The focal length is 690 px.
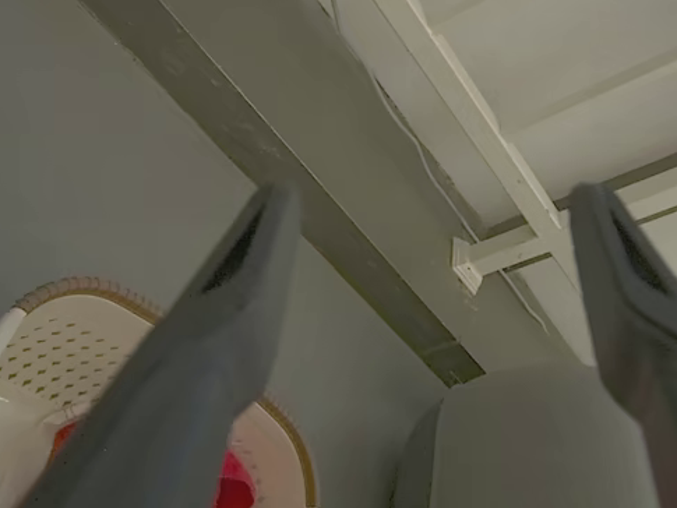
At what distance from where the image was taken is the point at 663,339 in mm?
71

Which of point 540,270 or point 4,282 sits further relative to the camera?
point 540,270

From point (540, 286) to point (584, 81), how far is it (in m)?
0.457

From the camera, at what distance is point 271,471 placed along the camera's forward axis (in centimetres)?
59.0

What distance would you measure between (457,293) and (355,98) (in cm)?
34.9

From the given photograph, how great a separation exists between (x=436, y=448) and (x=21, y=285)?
47.8 cm

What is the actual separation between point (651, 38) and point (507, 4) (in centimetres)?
24.4

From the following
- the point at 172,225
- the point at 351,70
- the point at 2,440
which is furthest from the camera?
the point at 351,70

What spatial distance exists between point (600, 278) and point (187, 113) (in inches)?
30.68

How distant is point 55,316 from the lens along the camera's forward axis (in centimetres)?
46.9

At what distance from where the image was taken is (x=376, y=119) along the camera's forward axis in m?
1.067

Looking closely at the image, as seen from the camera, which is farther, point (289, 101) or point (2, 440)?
point (289, 101)

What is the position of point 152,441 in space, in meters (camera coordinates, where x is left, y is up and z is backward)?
(0.018, -0.018, -0.071)

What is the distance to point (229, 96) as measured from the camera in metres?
0.789

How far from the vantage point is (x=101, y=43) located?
0.738m

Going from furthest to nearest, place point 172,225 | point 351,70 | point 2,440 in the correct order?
point 351,70 → point 172,225 → point 2,440

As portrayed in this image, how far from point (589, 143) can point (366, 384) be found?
2.016 feet

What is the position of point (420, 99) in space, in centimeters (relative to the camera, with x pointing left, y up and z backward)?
(-14.1, 26.6, -114.7)

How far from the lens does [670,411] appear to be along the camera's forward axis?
0.068 m

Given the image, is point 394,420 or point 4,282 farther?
point 394,420

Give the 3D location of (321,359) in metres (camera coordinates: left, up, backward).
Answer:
(0.019, -0.128, -0.874)

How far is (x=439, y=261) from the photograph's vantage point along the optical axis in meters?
1.079

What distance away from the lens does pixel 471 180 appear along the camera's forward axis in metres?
1.236
